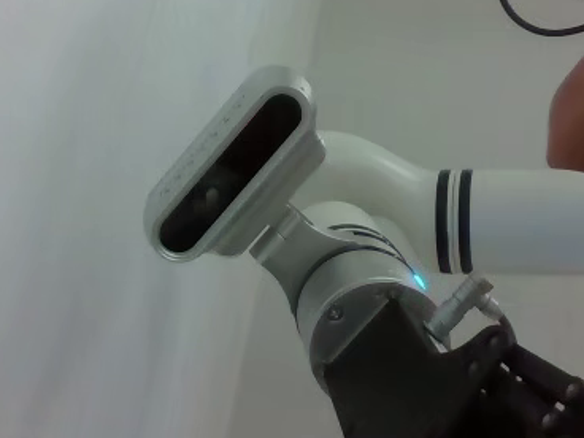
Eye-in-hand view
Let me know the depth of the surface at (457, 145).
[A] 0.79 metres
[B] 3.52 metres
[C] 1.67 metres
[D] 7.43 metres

[C] 1.67 metres

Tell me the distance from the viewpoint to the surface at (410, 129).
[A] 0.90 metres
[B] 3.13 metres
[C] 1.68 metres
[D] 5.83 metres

[C] 1.68 metres

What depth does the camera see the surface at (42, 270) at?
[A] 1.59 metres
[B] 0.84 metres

[B] 0.84 metres

